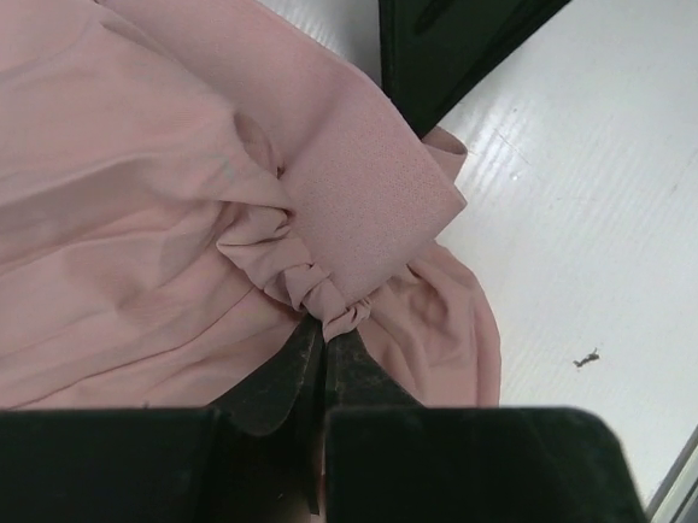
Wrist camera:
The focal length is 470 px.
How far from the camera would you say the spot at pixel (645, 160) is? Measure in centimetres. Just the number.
20.2
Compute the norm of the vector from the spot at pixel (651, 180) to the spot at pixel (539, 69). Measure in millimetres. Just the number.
70
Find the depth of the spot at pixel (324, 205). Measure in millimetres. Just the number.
135
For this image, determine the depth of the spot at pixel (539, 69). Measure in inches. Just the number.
7.5
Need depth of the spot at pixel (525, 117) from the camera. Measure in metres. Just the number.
0.194
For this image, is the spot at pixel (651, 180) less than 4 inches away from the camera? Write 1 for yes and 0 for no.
0
